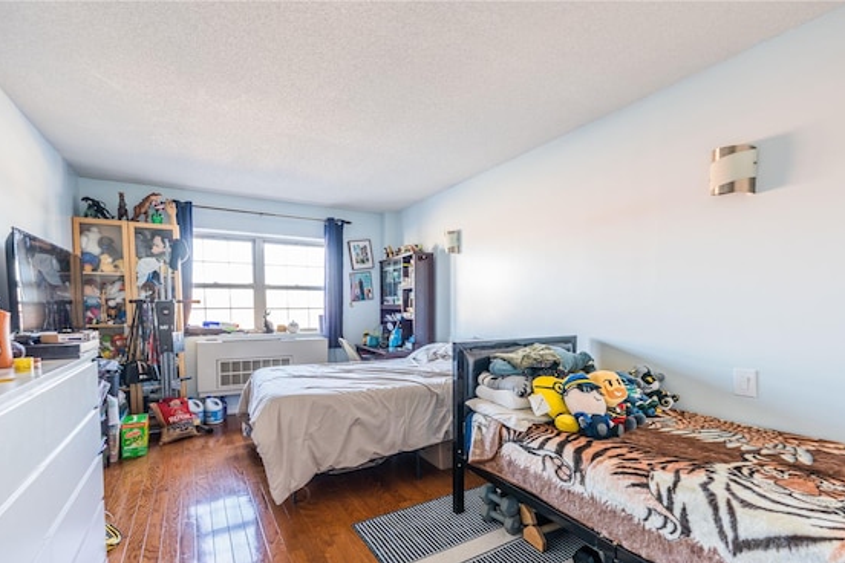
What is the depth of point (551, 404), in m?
1.85
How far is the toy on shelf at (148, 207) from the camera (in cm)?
377.9
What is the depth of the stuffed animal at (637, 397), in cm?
201.0
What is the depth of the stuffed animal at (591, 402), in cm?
174.2
